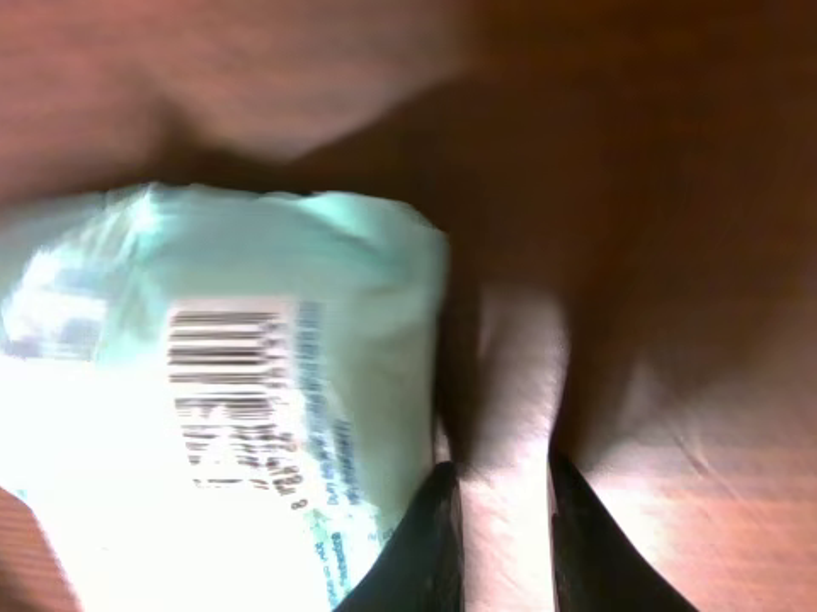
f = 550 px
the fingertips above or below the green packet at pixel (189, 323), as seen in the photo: below
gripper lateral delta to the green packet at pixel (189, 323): left 3.7 centimeters
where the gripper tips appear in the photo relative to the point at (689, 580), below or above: above
